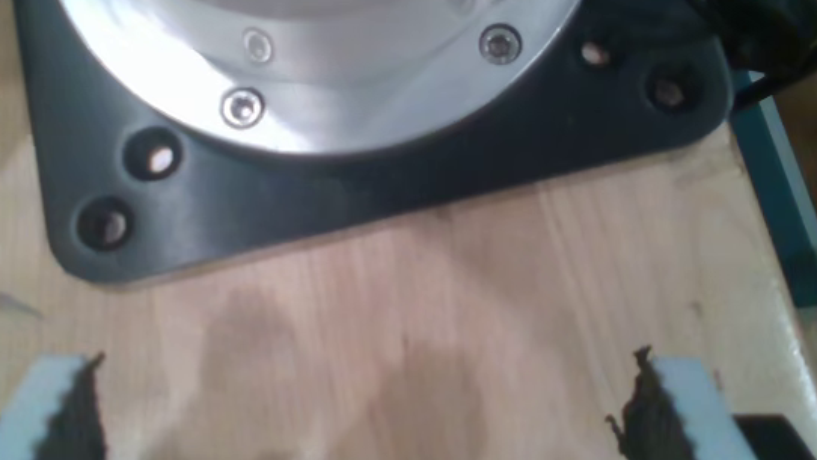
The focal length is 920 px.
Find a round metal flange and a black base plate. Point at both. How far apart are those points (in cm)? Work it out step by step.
Round metal flange: at (247, 98), depth: about 18.7 cm
Black base plate: at (576, 115), depth: about 19.4 cm
Offset in the image plane: about 6.8 cm
Depth offset = 19.4 - 18.7 = 0.7 cm
Distance = sqrt(offset in the image plane^2 + depth offset^2) = sqrt(6.8^2 + 0.7^2) = 6.8 cm
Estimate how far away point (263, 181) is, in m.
0.20
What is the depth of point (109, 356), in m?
0.19
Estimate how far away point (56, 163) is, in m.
0.20
